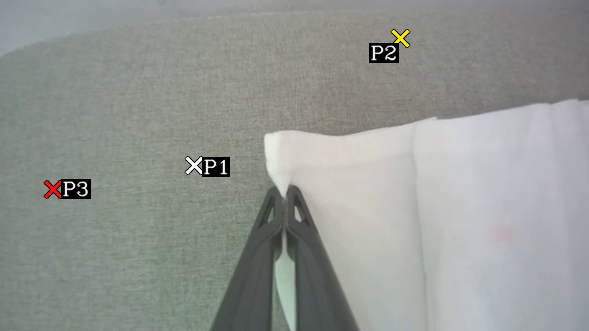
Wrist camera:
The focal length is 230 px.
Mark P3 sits 149 mm from the camera.
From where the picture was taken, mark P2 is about 166 mm away.
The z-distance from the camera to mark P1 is 149 mm.
